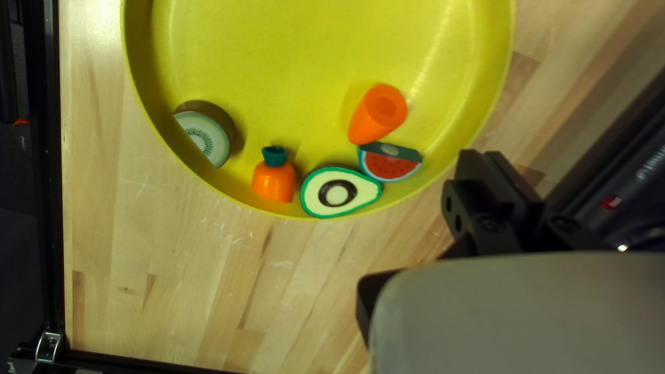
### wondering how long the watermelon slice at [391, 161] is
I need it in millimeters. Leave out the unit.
48

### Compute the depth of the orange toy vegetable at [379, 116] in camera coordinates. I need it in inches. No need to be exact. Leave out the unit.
10

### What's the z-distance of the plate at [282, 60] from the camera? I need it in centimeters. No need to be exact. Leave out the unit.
26

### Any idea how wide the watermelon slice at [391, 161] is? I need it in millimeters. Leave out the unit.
31

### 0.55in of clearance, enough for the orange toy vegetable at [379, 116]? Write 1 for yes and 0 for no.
0

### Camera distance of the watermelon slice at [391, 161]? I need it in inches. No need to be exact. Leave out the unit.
11

